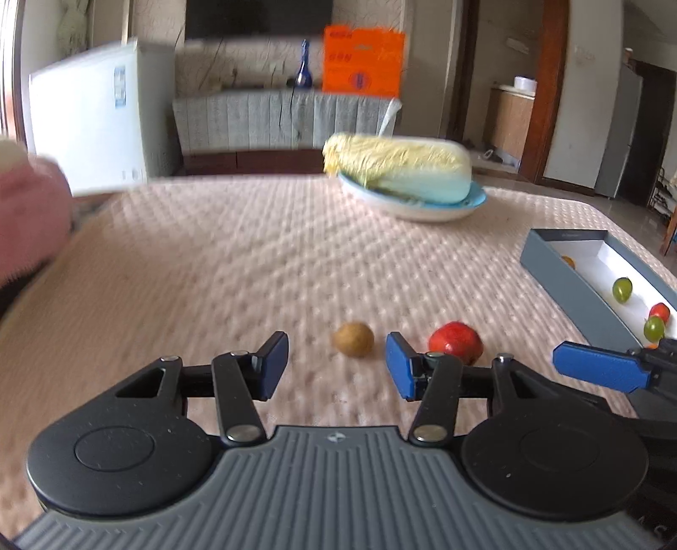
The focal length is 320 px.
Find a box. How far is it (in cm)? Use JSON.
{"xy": [562, 270], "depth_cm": 24.3}
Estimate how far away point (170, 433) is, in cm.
5.5
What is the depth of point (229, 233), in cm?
31.8
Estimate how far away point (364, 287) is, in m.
0.26
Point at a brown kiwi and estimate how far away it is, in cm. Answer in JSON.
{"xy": [353, 339], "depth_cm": 19.2}
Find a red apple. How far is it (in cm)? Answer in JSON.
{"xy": [456, 341], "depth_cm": 17.9}
